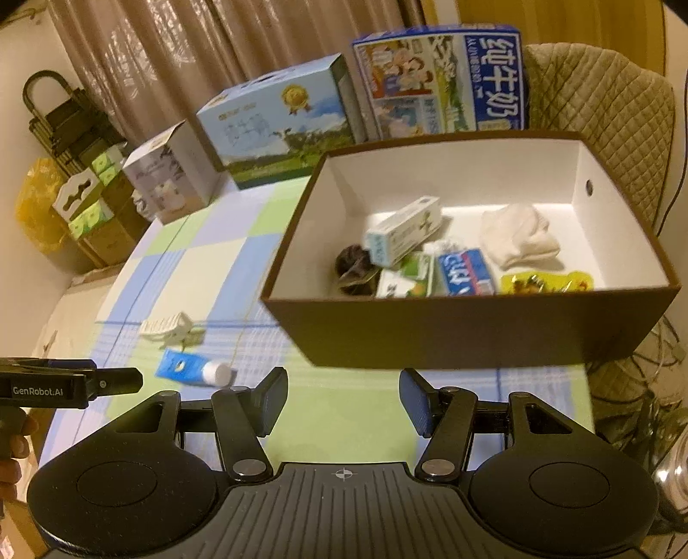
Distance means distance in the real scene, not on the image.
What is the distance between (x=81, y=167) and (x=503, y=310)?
205.6cm

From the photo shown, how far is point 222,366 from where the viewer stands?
1.128 ft

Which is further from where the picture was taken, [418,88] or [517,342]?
[418,88]

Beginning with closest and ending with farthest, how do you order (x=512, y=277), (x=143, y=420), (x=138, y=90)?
(x=143, y=420), (x=512, y=277), (x=138, y=90)

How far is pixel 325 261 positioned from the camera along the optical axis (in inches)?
14.58

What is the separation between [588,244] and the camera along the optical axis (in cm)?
31.7

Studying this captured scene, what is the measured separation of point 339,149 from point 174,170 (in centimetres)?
39.2

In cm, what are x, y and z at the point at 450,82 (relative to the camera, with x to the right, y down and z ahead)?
(17.6, -35.4, 42.2)

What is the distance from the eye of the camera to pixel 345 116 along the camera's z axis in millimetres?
478

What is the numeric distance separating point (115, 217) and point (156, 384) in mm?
1024

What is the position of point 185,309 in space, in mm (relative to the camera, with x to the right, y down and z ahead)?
(-246, 17, 461)

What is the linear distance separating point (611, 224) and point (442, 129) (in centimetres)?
35.4

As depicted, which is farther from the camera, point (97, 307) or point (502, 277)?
point (97, 307)

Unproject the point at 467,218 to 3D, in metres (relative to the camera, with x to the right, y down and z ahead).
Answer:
(0.167, -0.107, 0.401)

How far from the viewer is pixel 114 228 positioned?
1.066 meters

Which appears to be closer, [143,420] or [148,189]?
[143,420]

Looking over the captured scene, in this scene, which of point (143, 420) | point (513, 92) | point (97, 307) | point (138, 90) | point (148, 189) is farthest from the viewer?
point (138, 90)

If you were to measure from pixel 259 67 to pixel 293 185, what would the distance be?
1.068m

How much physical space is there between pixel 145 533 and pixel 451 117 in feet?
1.990

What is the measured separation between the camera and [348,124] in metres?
0.493

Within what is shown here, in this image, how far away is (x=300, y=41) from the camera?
1.085 metres

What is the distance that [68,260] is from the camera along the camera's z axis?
1.276m

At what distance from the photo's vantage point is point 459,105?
0.451 metres
